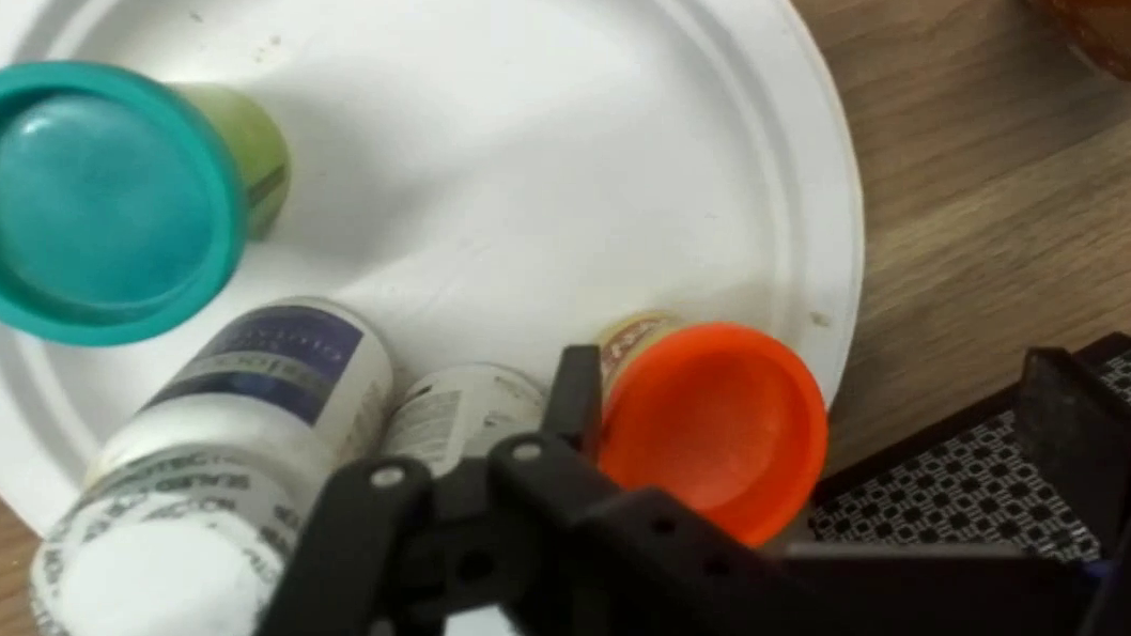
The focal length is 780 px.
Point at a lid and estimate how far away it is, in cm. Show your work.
Position in the image: (112, 221)
Endpoints: (111, 67), (111, 343)
Apparent size = 343 - 67 = 276 px
Physical size ~ 5.0 cm
Distance = focal length * physical size / apparent size = 780 * 5.0 / 276 = 14.1 cm
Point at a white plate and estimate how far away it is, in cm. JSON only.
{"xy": [516, 43], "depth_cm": 19.0}
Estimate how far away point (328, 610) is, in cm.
8.4
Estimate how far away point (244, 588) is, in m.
0.128
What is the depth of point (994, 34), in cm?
20.7
